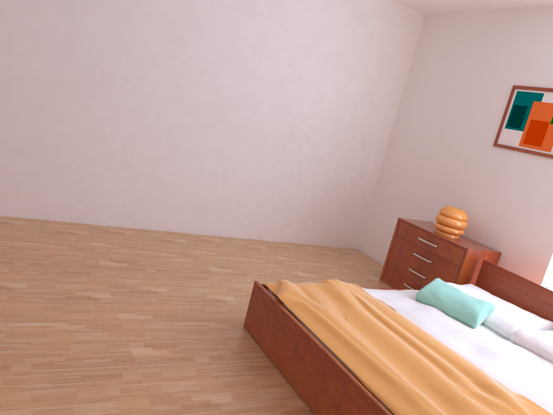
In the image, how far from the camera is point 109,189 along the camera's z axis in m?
4.01

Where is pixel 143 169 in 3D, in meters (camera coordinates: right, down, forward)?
(-1.14, -0.32, 4.10)

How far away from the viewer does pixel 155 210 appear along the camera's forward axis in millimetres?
4250

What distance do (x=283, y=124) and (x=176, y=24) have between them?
1.32 metres

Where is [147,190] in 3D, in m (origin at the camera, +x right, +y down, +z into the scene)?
(-1.12, -0.15, 4.17)

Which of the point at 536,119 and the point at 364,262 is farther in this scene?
the point at 364,262

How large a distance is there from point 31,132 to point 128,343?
2.08 meters

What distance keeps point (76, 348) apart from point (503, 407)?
1.89 m

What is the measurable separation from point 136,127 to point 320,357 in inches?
103

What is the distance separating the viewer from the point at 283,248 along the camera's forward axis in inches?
187

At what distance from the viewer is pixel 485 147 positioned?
416 cm

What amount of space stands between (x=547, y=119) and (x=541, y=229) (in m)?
0.86

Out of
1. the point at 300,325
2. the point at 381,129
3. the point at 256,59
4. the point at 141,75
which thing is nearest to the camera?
the point at 300,325

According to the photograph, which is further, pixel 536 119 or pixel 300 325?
pixel 536 119

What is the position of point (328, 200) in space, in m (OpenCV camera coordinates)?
(0.55, -0.08, 5.08)

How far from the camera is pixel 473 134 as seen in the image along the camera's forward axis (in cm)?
428

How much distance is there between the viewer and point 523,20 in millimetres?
3982

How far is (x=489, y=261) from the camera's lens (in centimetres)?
386

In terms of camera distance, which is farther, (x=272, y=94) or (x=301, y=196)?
(x=301, y=196)

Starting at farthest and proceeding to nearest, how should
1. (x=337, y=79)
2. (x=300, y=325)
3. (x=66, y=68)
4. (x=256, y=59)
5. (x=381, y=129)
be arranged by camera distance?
(x=381, y=129) > (x=337, y=79) > (x=256, y=59) > (x=66, y=68) > (x=300, y=325)

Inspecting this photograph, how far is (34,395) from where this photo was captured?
6.13 ft

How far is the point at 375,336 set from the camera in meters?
2.39

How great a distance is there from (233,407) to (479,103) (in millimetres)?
3447
